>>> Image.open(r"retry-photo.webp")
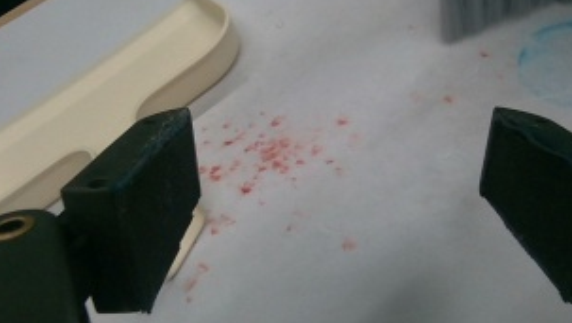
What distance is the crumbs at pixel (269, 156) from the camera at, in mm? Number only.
183
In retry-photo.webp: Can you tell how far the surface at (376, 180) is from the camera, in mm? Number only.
156
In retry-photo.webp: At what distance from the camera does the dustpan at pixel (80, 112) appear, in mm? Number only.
256
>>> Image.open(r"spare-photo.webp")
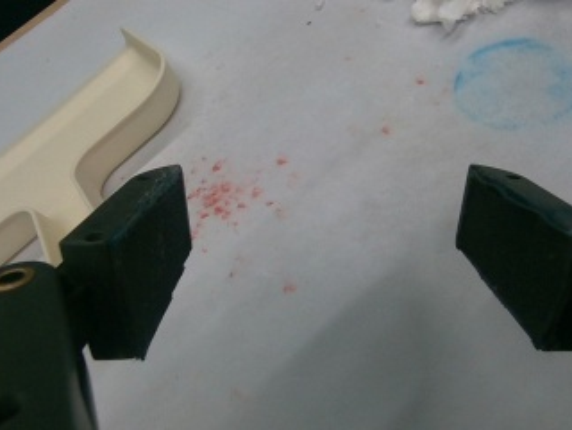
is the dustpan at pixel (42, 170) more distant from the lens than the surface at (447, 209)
yes
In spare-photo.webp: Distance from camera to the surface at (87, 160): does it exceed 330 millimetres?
no
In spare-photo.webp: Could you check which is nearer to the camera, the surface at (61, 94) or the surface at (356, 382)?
surface at (356, 382)
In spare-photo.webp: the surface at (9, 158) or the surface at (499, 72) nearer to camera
surface at (499, 72)
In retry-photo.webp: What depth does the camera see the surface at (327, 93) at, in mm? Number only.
193
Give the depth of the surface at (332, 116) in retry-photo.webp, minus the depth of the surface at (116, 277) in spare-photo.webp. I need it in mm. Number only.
109
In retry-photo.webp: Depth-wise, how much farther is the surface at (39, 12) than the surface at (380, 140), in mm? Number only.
211
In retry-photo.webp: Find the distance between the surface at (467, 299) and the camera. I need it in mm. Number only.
121
